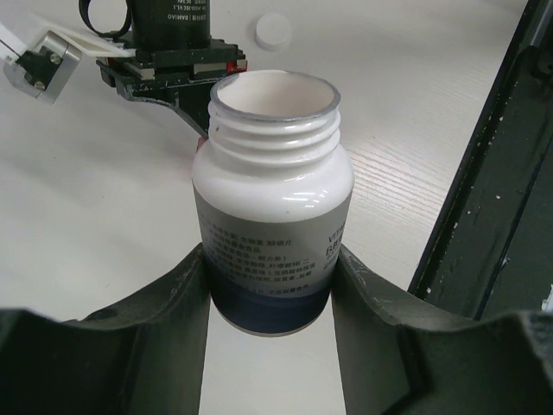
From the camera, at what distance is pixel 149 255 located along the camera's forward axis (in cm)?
36.0

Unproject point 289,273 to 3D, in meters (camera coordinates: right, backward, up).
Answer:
(0.003, -0.106, -0.020)

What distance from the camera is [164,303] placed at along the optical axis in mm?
85

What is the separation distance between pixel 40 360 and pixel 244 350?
333 mm

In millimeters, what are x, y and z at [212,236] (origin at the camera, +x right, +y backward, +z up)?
(-21, -105, -8)

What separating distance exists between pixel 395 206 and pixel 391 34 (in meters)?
0.203

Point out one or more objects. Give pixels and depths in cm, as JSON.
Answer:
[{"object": "bottle", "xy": [272, 190], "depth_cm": 9.0}]

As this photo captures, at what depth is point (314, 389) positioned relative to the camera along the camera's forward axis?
13.70 inches

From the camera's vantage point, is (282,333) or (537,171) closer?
(282,333)

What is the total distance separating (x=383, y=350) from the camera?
7.2 centimetres

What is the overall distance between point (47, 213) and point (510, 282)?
50.5 cm

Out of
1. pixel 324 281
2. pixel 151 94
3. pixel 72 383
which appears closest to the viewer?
pixel 72 383

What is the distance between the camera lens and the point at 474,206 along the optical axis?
1.215 feet

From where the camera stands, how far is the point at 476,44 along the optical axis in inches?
15.50

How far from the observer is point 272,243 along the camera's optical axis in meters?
0.097

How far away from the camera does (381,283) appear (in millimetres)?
98

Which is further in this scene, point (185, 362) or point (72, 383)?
point (185, 362)

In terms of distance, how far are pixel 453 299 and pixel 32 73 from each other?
0.408 meters
